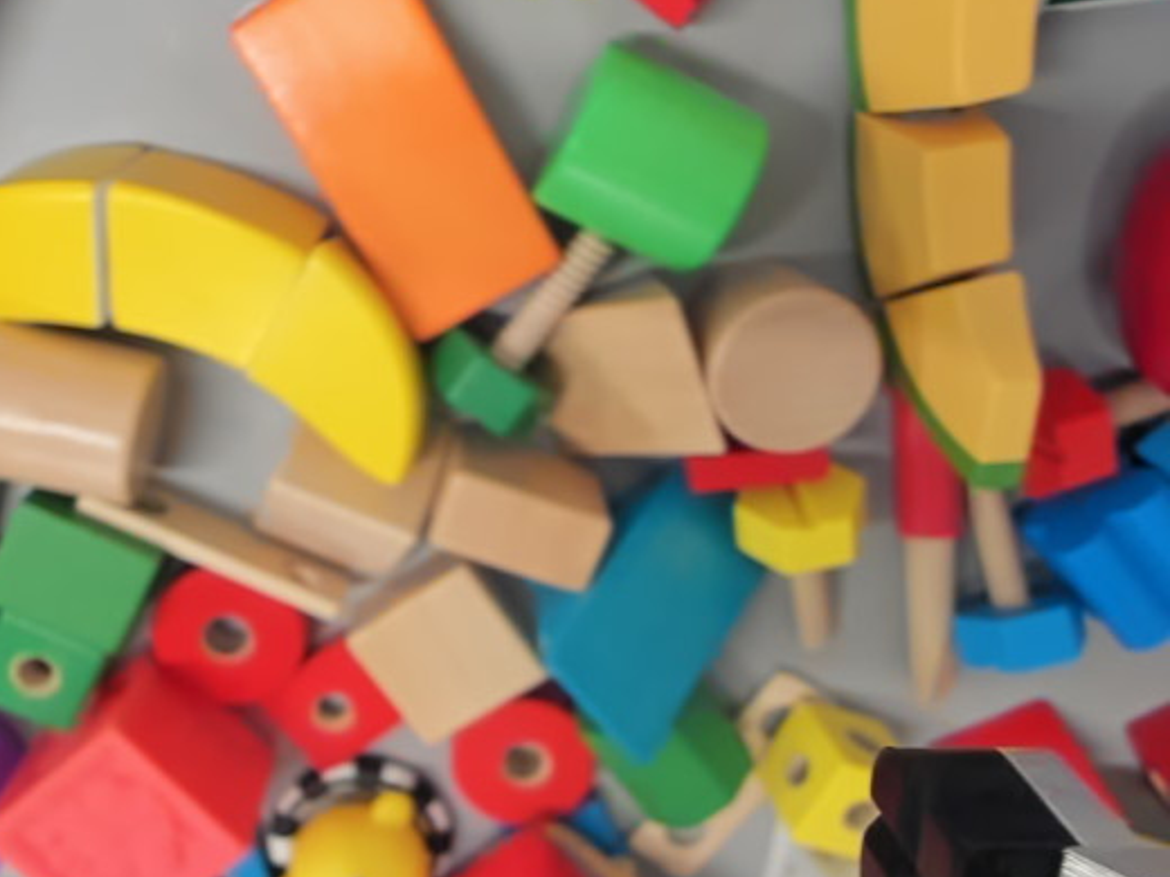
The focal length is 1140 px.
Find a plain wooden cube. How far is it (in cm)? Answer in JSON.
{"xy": [523, 511], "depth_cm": 29.9}
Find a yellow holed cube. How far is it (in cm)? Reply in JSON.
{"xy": [817, 763], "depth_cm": 33.8}
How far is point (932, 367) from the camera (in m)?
0.28
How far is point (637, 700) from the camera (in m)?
0.31
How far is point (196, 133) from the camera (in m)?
0.31
